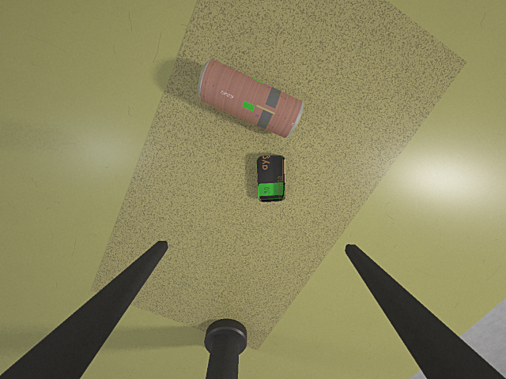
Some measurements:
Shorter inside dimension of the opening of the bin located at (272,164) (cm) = 4.2
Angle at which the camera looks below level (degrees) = 74
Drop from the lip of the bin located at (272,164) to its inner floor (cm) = 1.3
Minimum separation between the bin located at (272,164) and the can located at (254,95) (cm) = 2.8
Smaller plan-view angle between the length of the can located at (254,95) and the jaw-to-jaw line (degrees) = 22
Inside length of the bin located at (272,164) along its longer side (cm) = 7.2
